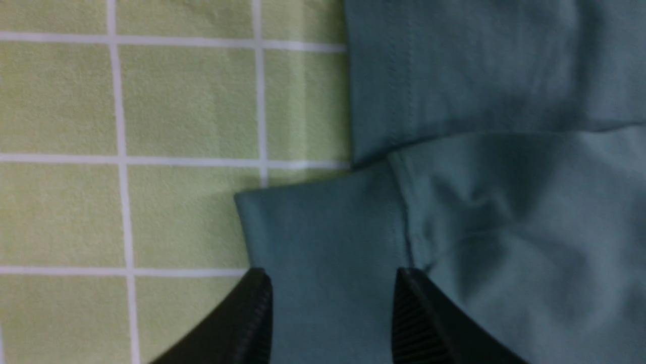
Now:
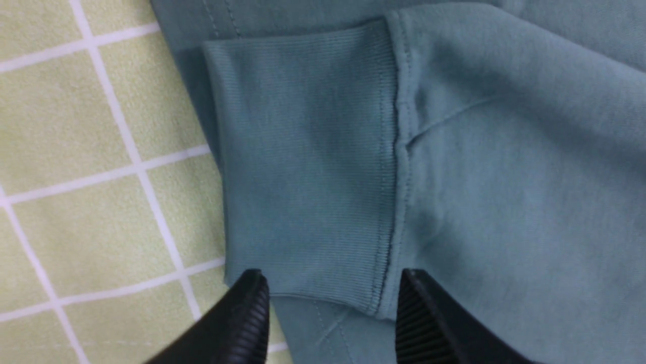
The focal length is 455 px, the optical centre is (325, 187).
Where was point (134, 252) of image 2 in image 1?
out of view
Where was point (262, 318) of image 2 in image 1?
on the gripper
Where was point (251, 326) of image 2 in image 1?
on the gripper
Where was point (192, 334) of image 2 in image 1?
on the gripper
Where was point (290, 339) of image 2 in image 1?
out of view
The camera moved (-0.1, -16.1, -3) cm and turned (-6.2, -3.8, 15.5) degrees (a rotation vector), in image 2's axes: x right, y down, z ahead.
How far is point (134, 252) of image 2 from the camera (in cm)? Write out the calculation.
Match in image 1: out of view, so can't triangulate
Depth ~ 15.4 cm
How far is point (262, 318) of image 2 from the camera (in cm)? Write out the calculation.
Match in image 1: it moves with the camera, so can't triangulate
Depth ~ 10.5 cm
